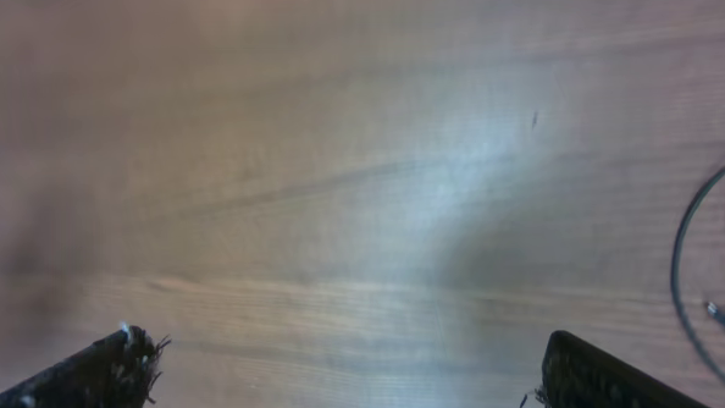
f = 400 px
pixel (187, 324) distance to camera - 45.1 centimeters
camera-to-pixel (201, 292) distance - 44.6 centimeters
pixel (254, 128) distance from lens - 42.8 centimeters
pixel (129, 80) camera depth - 47.6 centimeters
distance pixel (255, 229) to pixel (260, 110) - 12.8 centimeters
